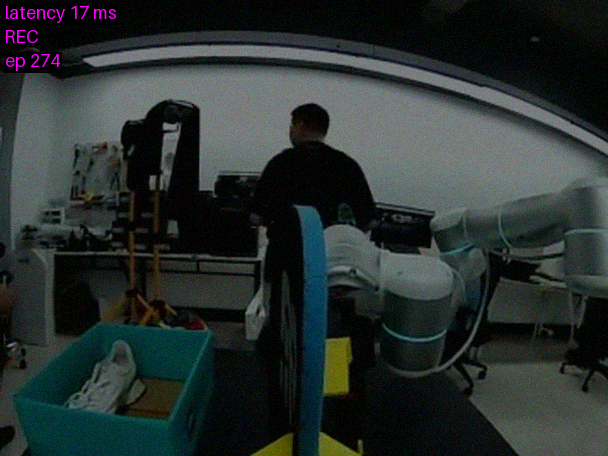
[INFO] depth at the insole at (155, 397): 0.69 metres.
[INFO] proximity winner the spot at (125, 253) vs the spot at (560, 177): The spot at (125, 253).
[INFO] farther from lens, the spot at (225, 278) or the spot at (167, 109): The spot at (225, 278).
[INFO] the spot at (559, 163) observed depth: 3.38 metres.
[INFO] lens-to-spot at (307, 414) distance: 0.08 metres.
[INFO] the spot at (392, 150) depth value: 3.25 metres.
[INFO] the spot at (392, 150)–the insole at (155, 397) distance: 3.01 metres.
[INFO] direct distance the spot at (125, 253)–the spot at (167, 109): 1.23 metres.
